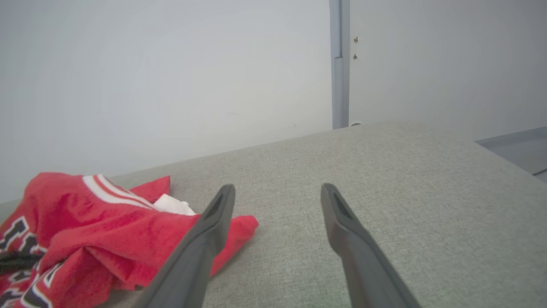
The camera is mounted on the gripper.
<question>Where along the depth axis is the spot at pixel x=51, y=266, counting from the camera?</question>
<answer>131mm.</answer>
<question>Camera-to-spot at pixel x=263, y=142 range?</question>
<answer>561mm.</answer>
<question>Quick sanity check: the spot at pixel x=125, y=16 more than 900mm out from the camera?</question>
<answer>No.</answer>
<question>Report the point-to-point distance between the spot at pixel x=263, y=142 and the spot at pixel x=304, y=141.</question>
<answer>217mm.</answer>
